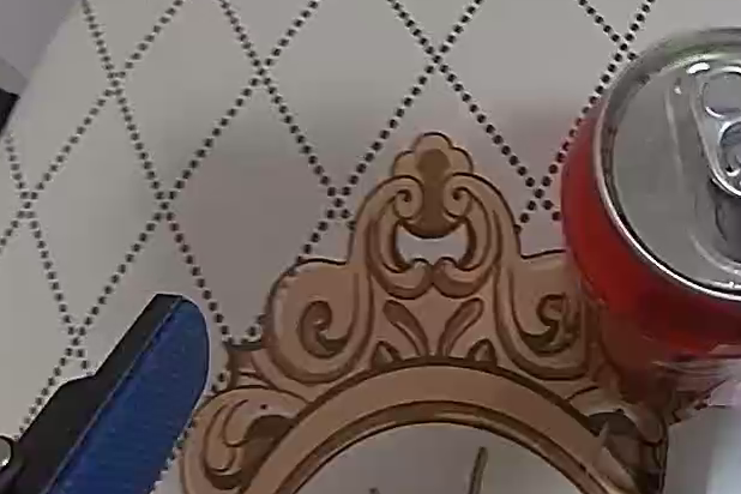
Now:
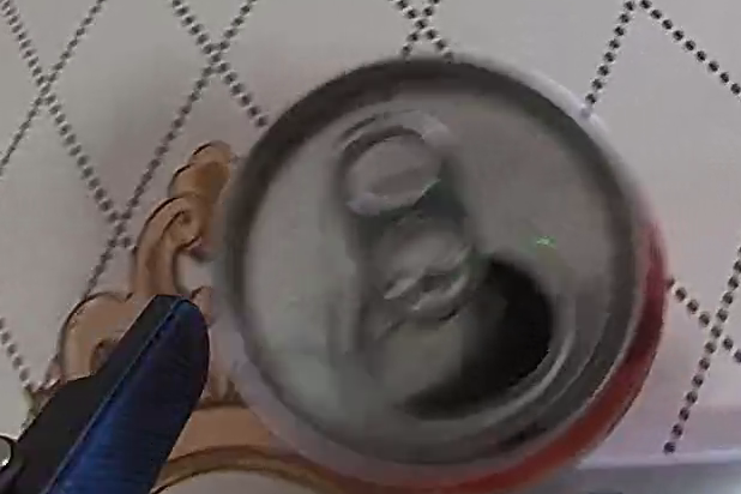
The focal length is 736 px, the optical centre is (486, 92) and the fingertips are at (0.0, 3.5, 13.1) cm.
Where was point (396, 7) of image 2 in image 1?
[602, 31]
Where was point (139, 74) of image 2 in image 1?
[358, 66]
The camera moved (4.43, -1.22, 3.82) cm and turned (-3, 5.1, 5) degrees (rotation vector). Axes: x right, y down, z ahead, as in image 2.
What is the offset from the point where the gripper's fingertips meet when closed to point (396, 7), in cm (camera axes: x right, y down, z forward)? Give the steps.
Same point in image 1: (602, 31)
Lens distortion: small
Corrected for the turn = (602, 31) rotated by (3, -5.1, -5) degrees = (529, -14)
Parallax in x = 529 - 396 = 133 px
Pixels from centre = 529 - 486 = 43 px
Depth = (focal length * move right - pixels from centre * move ahead) / parallax = (736 * 4.43 - 43 * 3.82) / 133 = (3260.48 - 164.26) / 133 = 3096.22 / 133 = 23.3 cm
Right of the camera = (x - centre x) * depth / focal length = (396 - 486) * 23.3 / 736 = -2.8 cm
Down from the camera = (y - centre y) * depth / focal length = (7 - 92) * 23.3 / 736 = -2.7 cm
From the fingertips = (right, down, depth) - fingertips = (-2.8, -2.7, 23.3) - (0.0, 3.5, 13.1) = (-2.8, -6.2, 10.2) cm
Would the fingertips close on that exact spot? no
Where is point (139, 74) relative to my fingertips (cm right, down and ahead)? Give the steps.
Same point in image 1: (358, 66)
Lens distortion: too large to triangulate
Depth ≈ 22.6 cm
Right of the camera ≈ -11.6 cm
Down from the camera ≈ -0.6 cm
From the fingertips = (right, down, depth) - fingertips = (-11.6, -0.6, 22.6) - (0.0, 3.5, 13.1) = (-11.6, -4.1, 9.5) cm
Would the fingertips close on that exact spot? no
